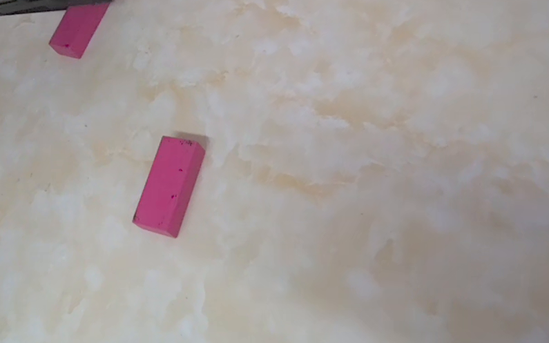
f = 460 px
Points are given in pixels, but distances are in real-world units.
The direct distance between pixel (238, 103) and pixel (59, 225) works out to 6.2 in.
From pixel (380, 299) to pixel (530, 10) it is 7.1 in.
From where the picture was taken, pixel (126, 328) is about 11.2 in away.
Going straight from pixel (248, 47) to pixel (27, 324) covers 9.5 in.
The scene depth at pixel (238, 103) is 12.8 in.
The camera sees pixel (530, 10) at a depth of 11.7 in.
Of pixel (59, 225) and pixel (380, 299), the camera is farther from pixel (59, 225).
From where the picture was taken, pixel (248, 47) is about 13.4 in away.
